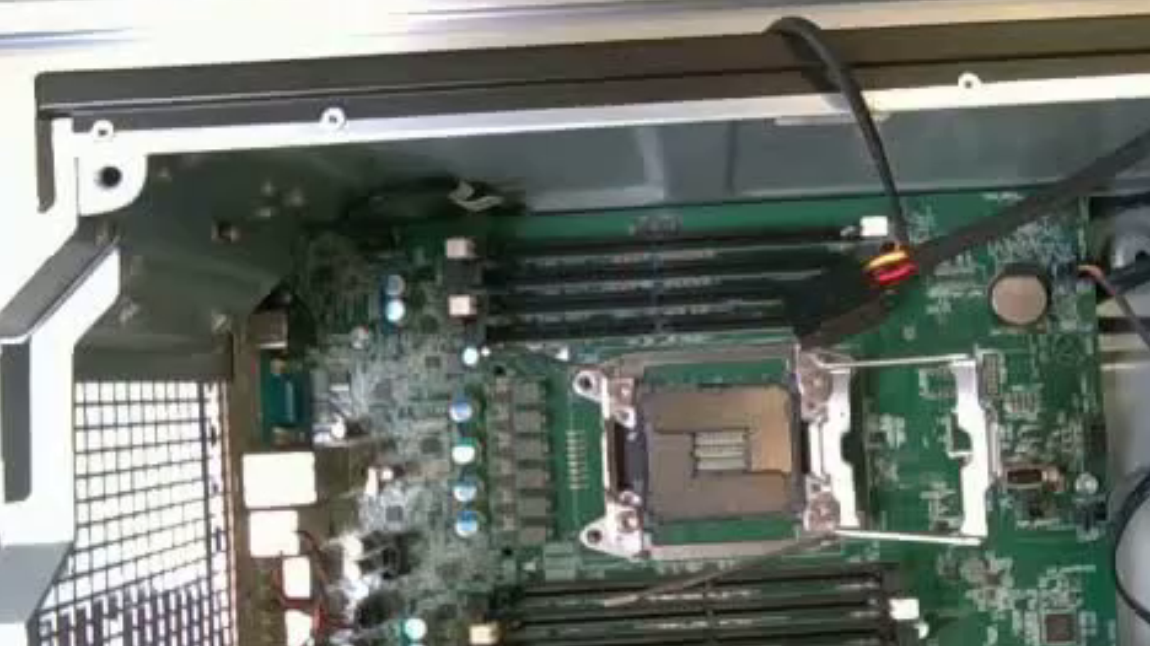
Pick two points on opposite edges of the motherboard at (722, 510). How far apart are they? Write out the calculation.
Actual size ~ 28.6 cm
Opposite edges: (329, 526), (1105, 496)
Size in the image = sqrt((1105 - 329)**2 + (526 - 496)**2) = 777 px
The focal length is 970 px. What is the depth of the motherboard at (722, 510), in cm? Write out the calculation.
Depth = focal length * actual size / size in the image = 970 * 28.6 / 777 = 35.7 cm
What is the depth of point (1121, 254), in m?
0.376
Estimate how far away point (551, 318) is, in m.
0.360
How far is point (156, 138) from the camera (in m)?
0.209
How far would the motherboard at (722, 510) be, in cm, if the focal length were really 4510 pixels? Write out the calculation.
Depth = focal length * actual size / size in the image = 4510 * 28.6 / 777 = 166.0 cm
